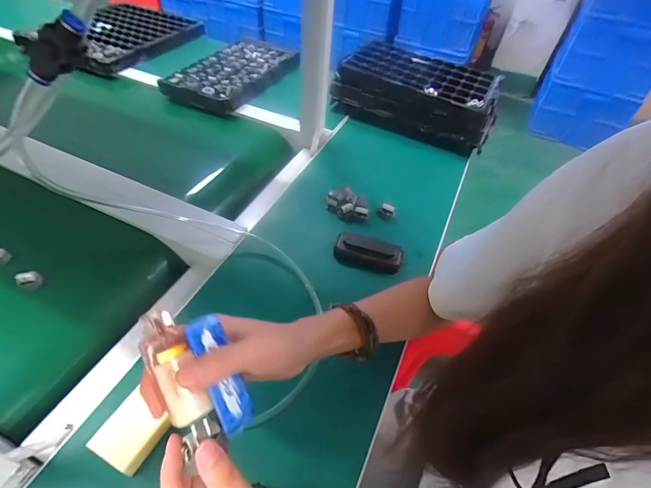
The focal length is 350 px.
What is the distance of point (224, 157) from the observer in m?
0.85

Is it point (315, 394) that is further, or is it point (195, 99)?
point (195, 99)

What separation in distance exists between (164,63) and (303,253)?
797mm

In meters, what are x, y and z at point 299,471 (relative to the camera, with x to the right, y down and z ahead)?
(-0.028, 0.246, 0.382)

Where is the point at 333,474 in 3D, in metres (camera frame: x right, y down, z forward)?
(0.009, 0.250, 0.384)

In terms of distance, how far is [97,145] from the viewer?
83.5 centimetres

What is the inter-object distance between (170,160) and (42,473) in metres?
0.67

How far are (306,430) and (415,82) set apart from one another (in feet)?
2.44

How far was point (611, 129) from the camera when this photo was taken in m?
2.11

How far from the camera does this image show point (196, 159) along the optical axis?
0.85 m

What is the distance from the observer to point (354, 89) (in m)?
0.84

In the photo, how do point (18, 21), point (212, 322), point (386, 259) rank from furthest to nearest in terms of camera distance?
point (18, 21) > point (386, 259) > point (212, 322)

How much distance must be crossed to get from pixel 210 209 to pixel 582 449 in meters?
0.93

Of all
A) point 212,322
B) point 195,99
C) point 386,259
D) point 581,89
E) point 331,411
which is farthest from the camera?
point 581,89

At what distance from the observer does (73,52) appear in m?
0.22

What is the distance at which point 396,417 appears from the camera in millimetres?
506

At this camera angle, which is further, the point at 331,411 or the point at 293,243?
the point at 293,243

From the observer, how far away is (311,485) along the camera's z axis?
1.240 ft

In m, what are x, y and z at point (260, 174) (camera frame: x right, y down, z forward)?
(-0.167, -0.178, 0.910)

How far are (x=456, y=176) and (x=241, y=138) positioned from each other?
0.50 metres

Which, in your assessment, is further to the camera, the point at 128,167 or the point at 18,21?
the point at 18,21

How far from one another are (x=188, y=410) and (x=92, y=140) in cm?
82.6

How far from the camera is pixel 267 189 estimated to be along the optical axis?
28.98 inches
